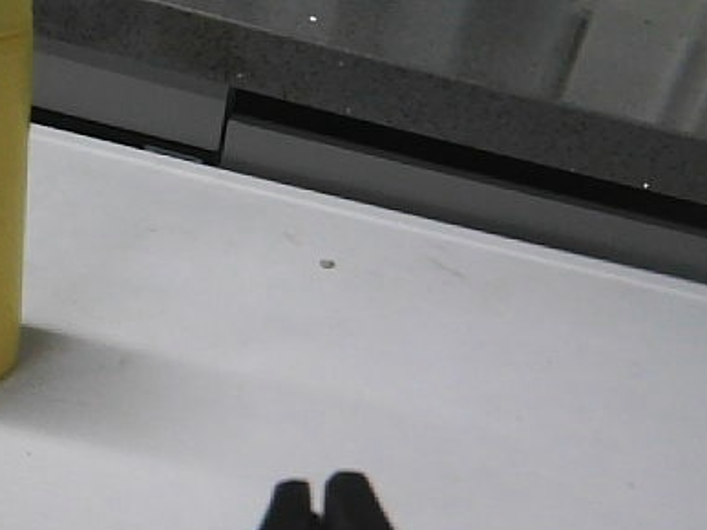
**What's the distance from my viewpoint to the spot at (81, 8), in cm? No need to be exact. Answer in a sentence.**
Along the camera's viewing axis, the spot at (81, 8) is 53 cm out.

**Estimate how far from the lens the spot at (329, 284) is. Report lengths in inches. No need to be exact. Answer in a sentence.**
From the lens, the spot at (329, 284) is about 19 in away.

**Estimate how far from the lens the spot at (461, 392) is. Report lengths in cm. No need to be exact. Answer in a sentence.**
The spot at (461, 392) sits 43 cm from the camera.

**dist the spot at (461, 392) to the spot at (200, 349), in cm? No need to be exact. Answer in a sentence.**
From the spot at (461, 392) to the spot at (200, 349) it is 13 cm.

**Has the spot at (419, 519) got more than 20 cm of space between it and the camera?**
Yes.

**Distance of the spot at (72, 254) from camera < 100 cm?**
Yes.

